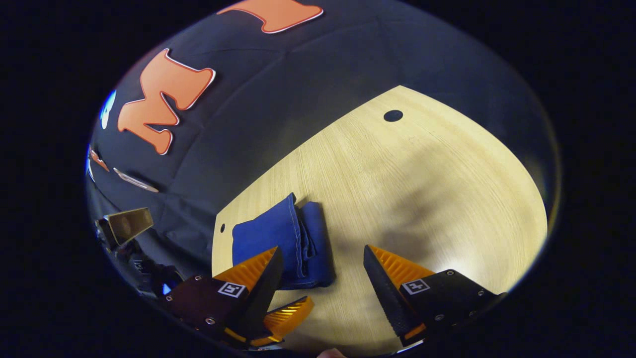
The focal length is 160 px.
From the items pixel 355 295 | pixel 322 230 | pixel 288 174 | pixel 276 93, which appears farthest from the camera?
pixel 288 174

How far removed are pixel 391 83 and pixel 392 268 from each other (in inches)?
22.39

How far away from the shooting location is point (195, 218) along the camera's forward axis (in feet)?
2.326

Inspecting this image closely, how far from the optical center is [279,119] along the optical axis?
42.2 cm

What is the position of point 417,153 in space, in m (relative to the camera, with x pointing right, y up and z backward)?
(0.197, 0.067, -0.272)

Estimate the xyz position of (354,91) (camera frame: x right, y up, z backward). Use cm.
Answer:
(10.7, 31.6, -40.2)

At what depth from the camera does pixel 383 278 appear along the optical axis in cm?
8.6

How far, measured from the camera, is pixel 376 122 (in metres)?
0.387

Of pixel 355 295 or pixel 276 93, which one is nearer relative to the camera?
pixel 355 295

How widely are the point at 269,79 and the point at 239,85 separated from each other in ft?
0.254

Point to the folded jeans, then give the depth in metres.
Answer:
(288, 243), 0.279 metres

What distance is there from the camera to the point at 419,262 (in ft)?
0.569

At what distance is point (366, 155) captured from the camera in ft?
1.155

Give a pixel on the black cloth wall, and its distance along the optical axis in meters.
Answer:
[278,99], 0.364 meters

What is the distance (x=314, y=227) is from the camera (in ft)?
0.917

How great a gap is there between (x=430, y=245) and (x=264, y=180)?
22.33 inches

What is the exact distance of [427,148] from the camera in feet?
0.857

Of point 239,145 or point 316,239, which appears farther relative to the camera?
point 239,145

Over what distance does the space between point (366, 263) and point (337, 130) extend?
17.33 inches
